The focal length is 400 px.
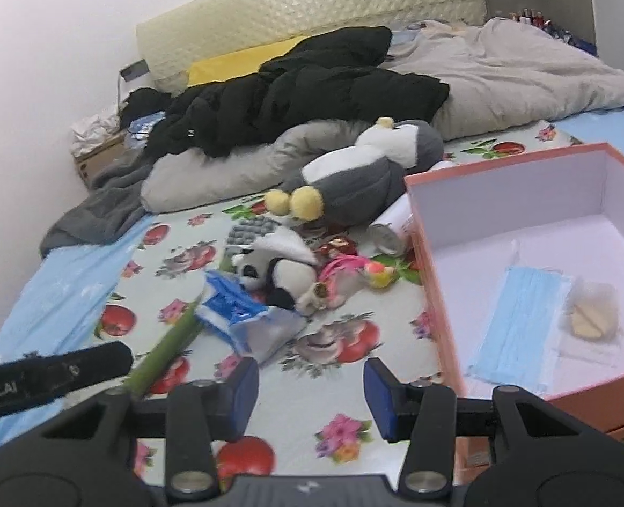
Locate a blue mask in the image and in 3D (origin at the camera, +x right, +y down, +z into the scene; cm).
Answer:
(517, 327), at (22.4, 7.7, 38.8)

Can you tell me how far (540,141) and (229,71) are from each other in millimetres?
1510

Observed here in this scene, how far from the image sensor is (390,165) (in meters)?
0.613

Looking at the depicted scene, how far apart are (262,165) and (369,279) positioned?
1.410 ft

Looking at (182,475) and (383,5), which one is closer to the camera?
(182,475)

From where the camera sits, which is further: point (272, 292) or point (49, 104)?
point (49, 104)

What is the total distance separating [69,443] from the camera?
6.1 cm

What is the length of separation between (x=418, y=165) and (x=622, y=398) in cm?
49.0

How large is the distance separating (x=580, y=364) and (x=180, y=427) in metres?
0.396

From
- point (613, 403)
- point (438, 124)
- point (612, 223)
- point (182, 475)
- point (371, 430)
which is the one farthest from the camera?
point (438, 124)

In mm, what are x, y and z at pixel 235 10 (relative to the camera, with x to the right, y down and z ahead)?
(-384, -1240, 1737)

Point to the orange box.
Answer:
(587, 384)

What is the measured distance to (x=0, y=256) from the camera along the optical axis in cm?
125.5

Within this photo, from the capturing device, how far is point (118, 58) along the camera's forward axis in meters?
1.889

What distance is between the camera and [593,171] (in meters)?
0.443

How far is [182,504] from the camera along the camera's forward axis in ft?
0.175

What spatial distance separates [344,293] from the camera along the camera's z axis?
522mm

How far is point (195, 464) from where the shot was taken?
6.4 cm

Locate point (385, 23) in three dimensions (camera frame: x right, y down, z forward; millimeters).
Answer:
(368, -1158, 1747)
